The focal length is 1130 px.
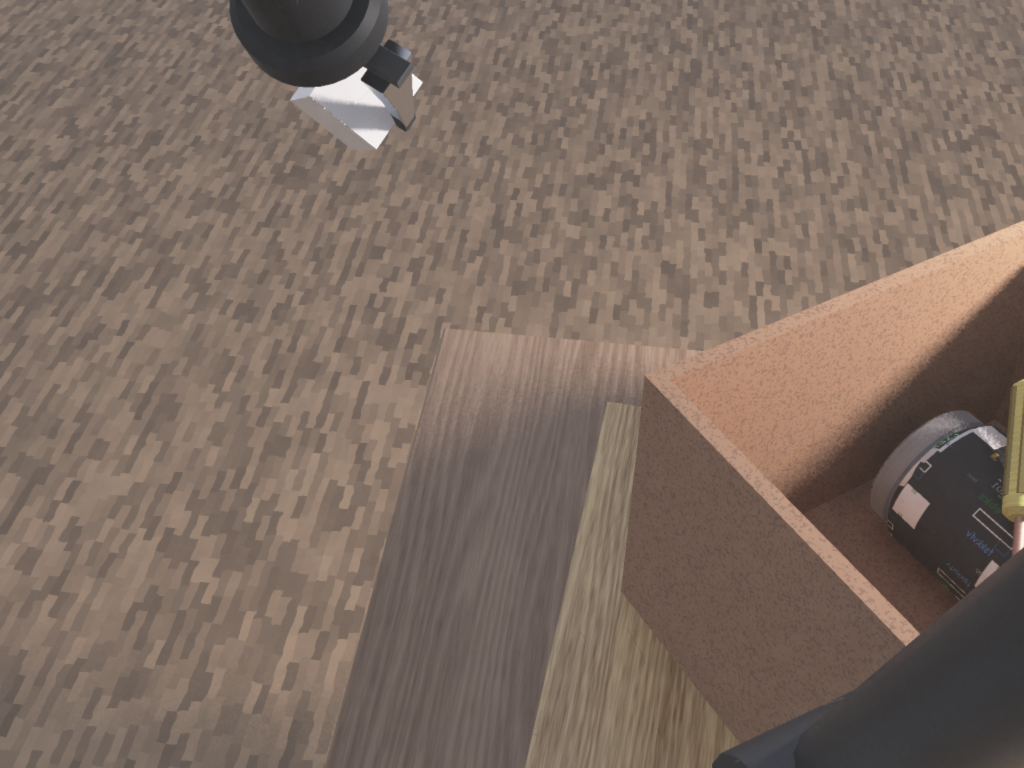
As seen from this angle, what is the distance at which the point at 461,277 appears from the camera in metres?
1.943

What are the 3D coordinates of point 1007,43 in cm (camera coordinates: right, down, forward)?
(112.4, -77.2, 256.9)

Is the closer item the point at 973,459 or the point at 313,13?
the point at 313,13

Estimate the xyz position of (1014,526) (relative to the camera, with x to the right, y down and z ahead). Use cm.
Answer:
(25.4, 7.2, 57.2)

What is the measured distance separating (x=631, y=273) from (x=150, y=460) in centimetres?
84.9

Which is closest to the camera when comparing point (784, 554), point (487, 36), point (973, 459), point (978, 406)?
point (784, 554)

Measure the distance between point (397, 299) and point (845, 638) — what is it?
4.903 ft

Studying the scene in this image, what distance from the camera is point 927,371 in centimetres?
66.1

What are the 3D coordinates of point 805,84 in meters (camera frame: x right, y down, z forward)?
(0.630, -0.643, 2.432)

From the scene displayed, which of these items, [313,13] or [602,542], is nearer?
[313,13]

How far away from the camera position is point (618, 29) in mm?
2619

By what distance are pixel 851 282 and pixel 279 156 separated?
1.109m

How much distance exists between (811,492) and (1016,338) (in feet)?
0.524

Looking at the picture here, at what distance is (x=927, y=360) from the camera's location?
0.653m

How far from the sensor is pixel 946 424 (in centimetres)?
63.2

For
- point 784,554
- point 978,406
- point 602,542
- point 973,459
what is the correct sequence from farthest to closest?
point 978,406 → point 602,542 → point 973,459 → point 784,554

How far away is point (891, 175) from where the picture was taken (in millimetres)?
2175

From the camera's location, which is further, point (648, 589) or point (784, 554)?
point (648, 589)

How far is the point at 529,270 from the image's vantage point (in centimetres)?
195.8

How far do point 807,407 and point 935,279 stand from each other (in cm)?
9.5

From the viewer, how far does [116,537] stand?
5.018 feet

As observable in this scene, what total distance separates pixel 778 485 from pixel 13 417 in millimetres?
1377

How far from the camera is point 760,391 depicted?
0.581m
